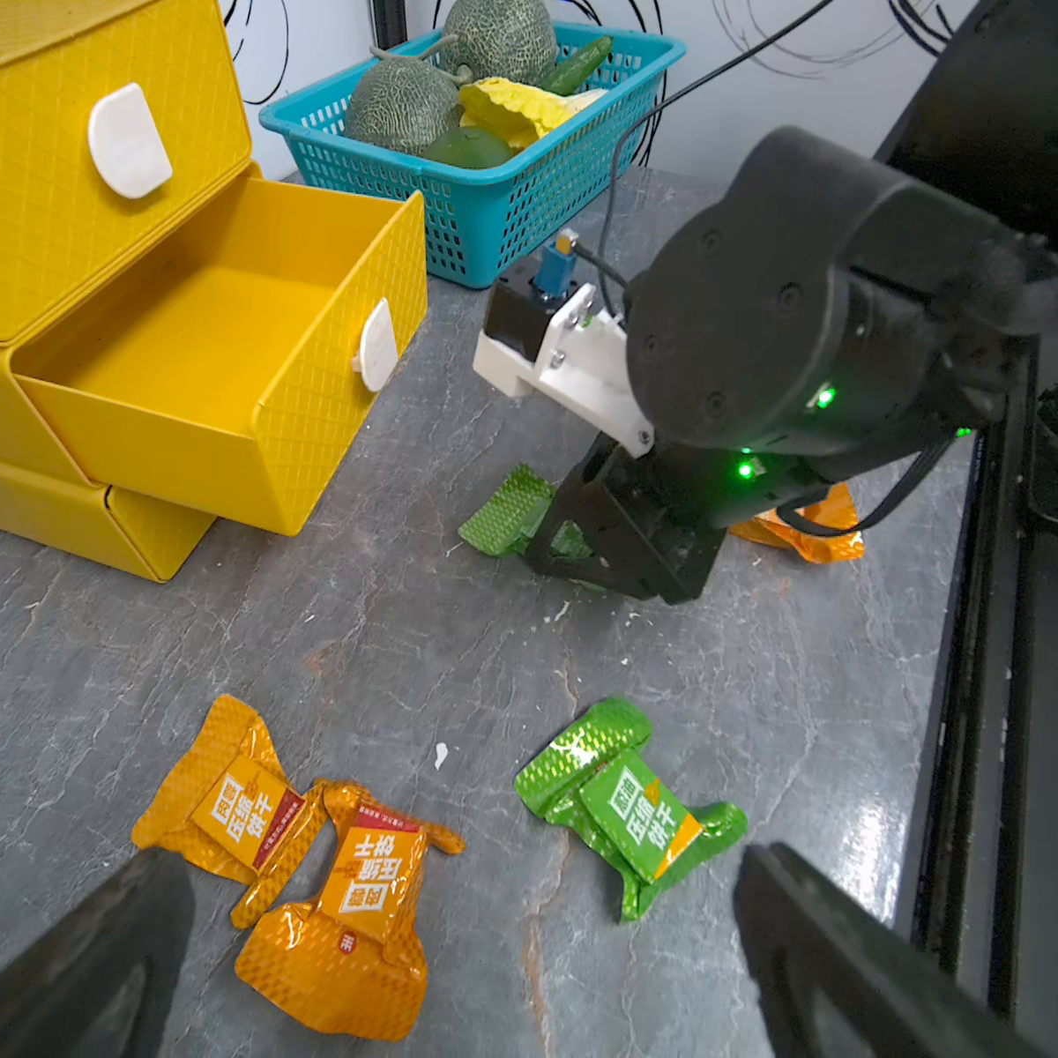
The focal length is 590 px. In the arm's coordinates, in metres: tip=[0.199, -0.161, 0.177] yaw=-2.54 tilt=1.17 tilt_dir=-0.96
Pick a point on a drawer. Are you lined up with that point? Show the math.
Drawer: pixel (197, 391)
Going straight down, the gripper lands at: (478, 983)
Offset right in the image ~ -0.146 m
Offset up in the image ~ 0.242 m
Image right, in the arm's axes = (cos(yaw), sin(yaw)) = (cos(-2.54), sin(-2.54)) = (-0.824, -0.566)
Image up, in the arm's axes = (-sin(yaw), cos(yaw)) = (0.566, -0.824)
Move = offset right * image right + offset up * image up = -0.146 * (-0.824, -0.566) + 0.242 * (0.566, -0.824) = (0.257, -0.117) m
Goal = tip + move = (0.199, -0.161) + (0.257, -0.117) = (0.456, -0.278) m
Length of the move = sqrt(0.257**2 + (-0.117)**2) = 0.282 m
Lined up (within 0.02 m)? 0.282 >= 0.02, so no
